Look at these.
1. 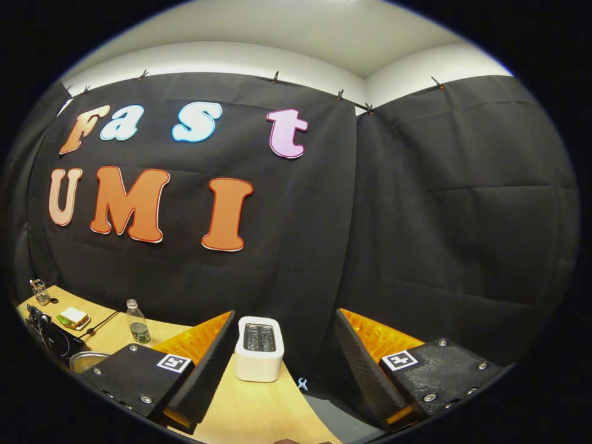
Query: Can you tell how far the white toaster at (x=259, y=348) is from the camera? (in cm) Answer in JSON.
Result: {"value_cm": 35.0}
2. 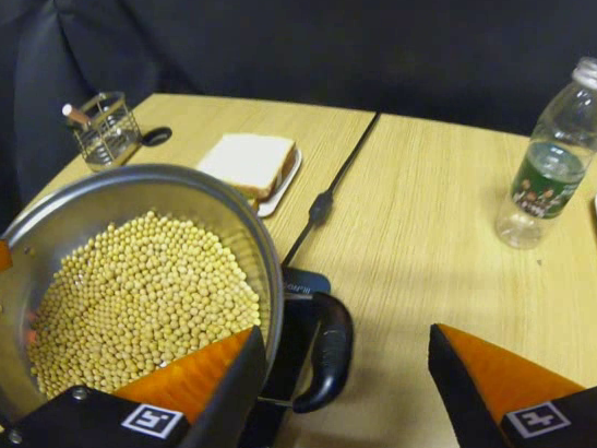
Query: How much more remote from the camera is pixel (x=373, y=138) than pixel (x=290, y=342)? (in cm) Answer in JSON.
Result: {"value_cm": 23.1}
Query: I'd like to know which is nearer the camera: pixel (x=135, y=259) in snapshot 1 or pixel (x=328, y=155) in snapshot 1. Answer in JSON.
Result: {"value": "pixel (x=135, y=259) in snapshot 1"}
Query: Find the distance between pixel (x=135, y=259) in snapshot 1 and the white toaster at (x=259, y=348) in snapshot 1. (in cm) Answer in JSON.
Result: {"value_cm": 60.3}
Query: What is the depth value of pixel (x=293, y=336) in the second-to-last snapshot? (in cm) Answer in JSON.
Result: {"value_cm": 76.0}
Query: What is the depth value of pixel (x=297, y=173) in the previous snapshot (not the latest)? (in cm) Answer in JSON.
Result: {"value_cm": 75.5}
